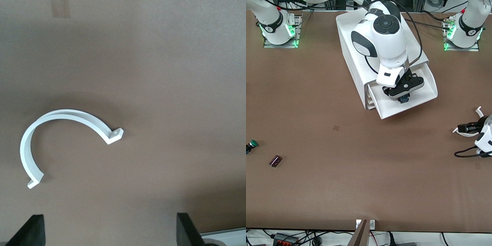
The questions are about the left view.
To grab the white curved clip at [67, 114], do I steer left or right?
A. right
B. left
B.
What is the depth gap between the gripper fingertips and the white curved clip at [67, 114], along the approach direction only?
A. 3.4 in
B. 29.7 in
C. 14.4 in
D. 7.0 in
D.
